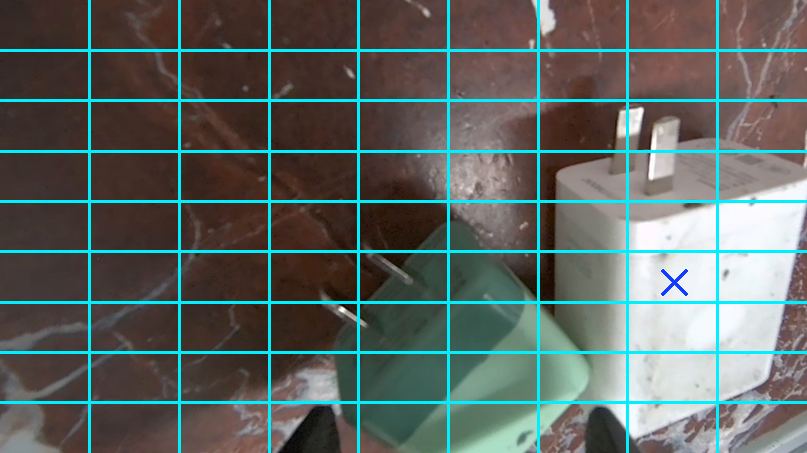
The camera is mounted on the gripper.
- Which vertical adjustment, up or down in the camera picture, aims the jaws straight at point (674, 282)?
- up
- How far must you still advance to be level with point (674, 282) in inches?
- 0.6 inches
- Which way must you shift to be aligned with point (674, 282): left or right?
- right
